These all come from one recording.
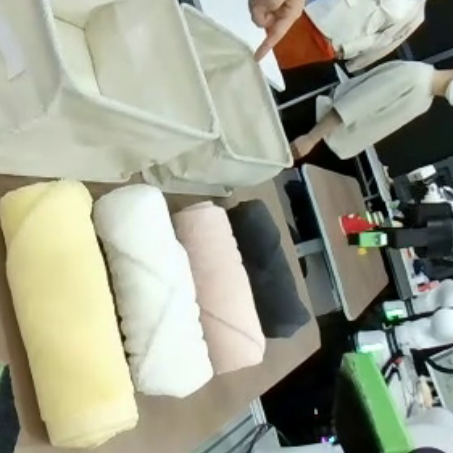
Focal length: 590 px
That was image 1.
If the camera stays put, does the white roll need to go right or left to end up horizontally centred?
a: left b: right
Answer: b
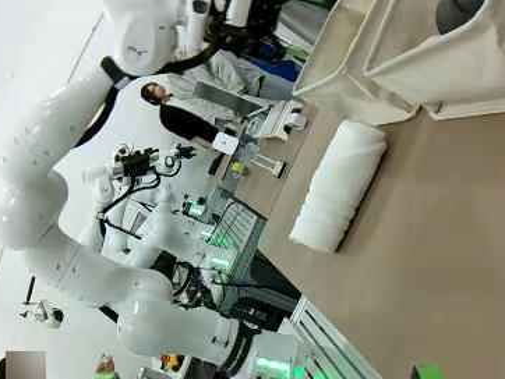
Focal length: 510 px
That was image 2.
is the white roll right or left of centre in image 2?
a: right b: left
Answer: a
